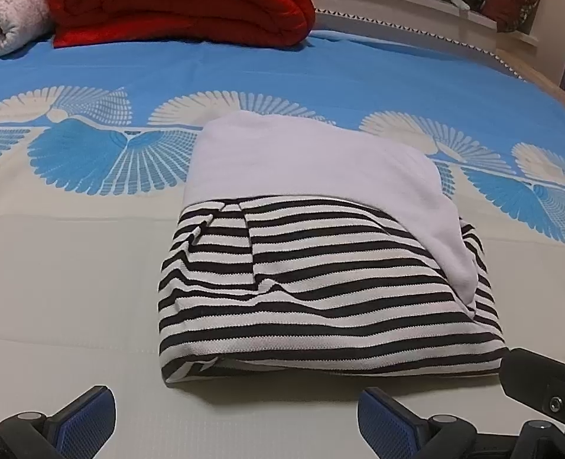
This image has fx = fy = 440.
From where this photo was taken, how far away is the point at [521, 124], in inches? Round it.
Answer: 33 in.
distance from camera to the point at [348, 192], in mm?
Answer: 354 mm.
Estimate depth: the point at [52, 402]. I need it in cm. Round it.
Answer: 24 cm.
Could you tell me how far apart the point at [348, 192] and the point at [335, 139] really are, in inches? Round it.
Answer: 3 in.
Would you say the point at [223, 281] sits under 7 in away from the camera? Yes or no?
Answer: No.
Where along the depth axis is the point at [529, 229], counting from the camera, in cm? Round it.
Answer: 52 cm.
